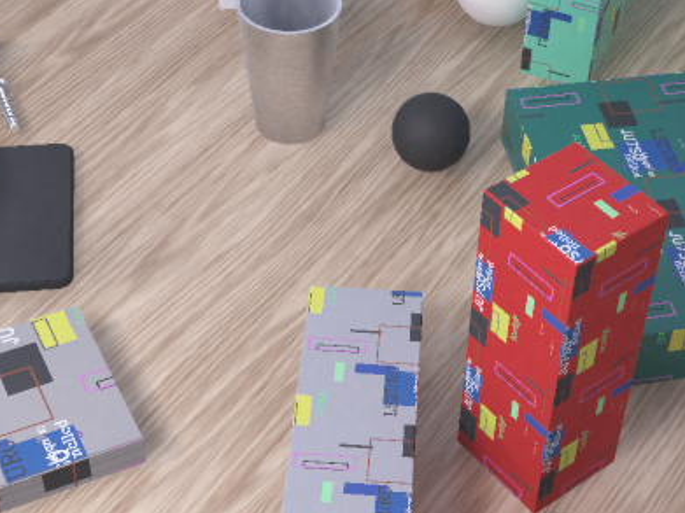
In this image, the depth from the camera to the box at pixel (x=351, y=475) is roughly 833 mm.
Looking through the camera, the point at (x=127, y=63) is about 1203 mm away.
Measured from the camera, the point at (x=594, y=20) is 1144 mm away.
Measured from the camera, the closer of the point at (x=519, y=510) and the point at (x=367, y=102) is the point at (x=519, y=510).
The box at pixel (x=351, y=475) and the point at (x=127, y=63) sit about 487 mm from each other.
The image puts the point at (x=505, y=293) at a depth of 821 mm.
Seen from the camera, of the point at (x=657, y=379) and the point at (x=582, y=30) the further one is the point at (x=582, y=30).
